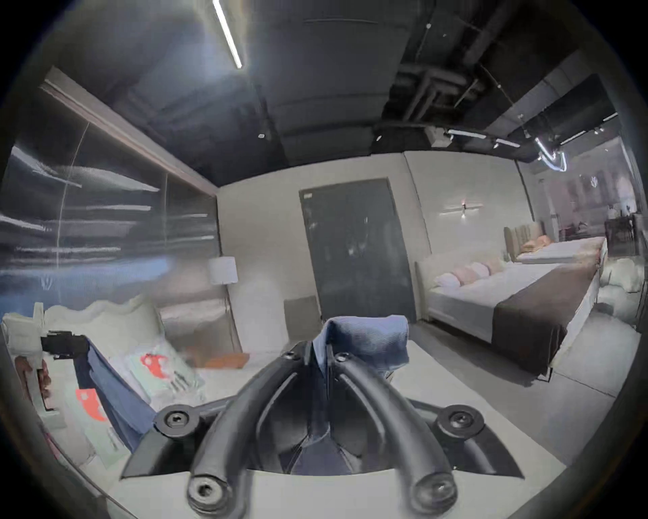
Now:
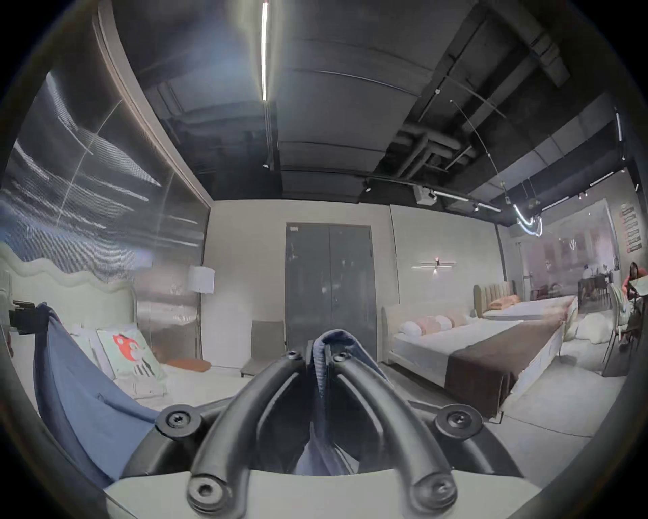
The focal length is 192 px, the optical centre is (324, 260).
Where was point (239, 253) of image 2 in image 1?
[257, 233]
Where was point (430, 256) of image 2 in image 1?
[455, 200]
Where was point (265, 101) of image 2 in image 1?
[243, 72]
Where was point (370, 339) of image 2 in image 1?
[406, 297]
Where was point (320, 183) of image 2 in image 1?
[325, 142]
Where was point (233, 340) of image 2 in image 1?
[269, 322]
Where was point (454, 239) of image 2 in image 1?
[477, 180]
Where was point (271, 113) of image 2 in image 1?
[254, 83]
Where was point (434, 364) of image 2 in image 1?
[477, 318]
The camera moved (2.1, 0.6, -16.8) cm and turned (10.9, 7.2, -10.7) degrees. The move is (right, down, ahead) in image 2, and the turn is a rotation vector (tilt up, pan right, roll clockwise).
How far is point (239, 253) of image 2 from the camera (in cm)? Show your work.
Same point in image 1: (257, 233)
Lens distortion: small
Without the rotation = (257, 233) rotated by (-10.9, -7.2, 10.7) degrees = (233, 254)
Parallax in x = 233 − 239 = -6 px, too small to triangulate
Estimated depth ≈ 285.0 cm
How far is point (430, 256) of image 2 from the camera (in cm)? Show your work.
Same point in image 1: (455, 200)
Lens distortion: too large to triangulate
Estimated depth ≈ 332.2 cm
